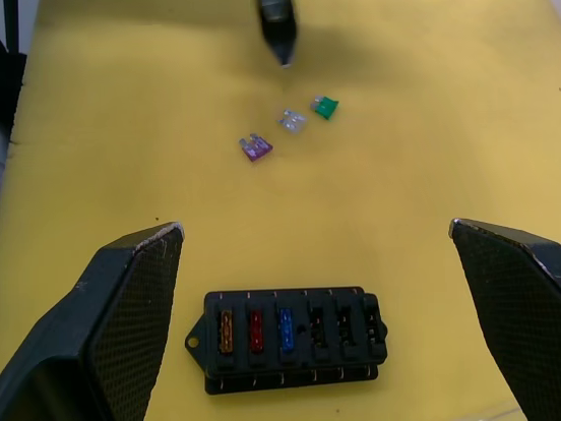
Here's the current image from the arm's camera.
[INFO] range to the spot at x=227, y=73: 30.1 cm
[INFO] depth to the spot at x=521, y=280: 7.5 cm
[INFO] the spot at x=157, y=276 depth value: 8.6 cm
[INFO] closest between the spot at x=464, y=253 and the spot at x=254, y=135: the spot at x=464, y=253
